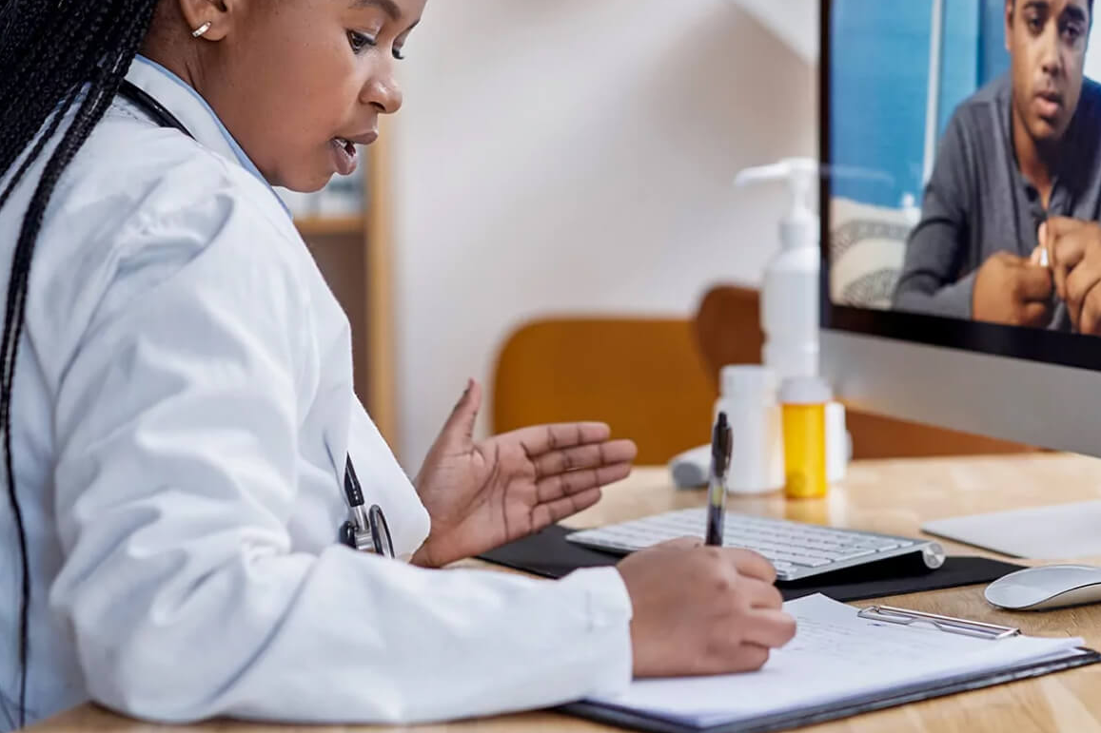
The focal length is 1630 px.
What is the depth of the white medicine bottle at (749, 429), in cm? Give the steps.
Endpoints: (745, 364), (751, 495)
Actual span ≈ 12.1 cm
Span in the image = √((751 − 745)² + (495 − 364)²) = 131 px
Depth = focal length × actual span ÷ span in the image = 1630 × 12.1 ÷ 131 = 150.6 cm
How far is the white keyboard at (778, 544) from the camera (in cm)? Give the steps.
Endpoints: (567, 537), (944, 558)
Actual span ≈ 28.7 cm
Span in the image = √((944 − 567)² + (558 − 537)²) = 378 px
Depth = focal length × actual span ÷ span in the image = 1630 × 28.7 ÷ 378 = 123.8 cm
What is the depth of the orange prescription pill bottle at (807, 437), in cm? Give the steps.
Endpoints: (804, 375), (804, 499)
Actual span ≈ 11.3 cm
Span in the image = 499 − 375 = 124 px
Depth = focal length × actual span ÷ span in the image = 1630 × 11.3 ÷ 124 = 148.5 cm
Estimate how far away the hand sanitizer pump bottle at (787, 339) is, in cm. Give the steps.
Endpoints: (790, 157), (829, 482)
Actual span ≈ 32.1 cm
Span in the image = √((829 − 790)² + (482 − 157)²) = 327 px
Depth = focal length × actual span ÷ span in the image = 1630 × 32.1 ÷ 327 = 160.0 cm
